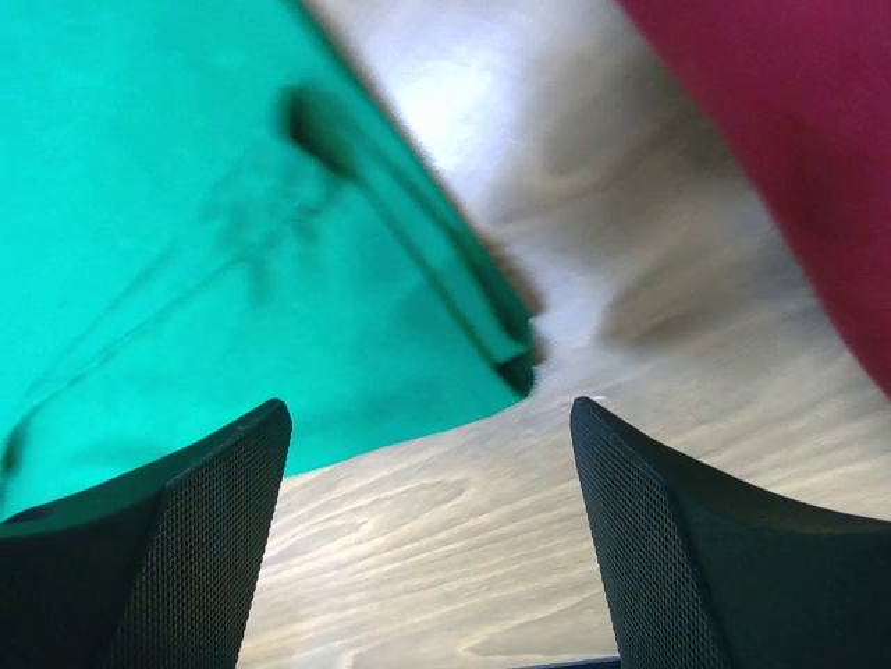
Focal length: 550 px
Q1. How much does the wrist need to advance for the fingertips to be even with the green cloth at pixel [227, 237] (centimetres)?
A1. The green cloth at pixel [227, 237] lies ahead of the gripper tips, along the gripper axis, by 6.9 centimetres.

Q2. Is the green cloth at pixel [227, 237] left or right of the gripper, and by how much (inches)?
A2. Compared with the fingertips, the green cloth at pixel [227, 237] sits off to the side by 2.8 inches left.

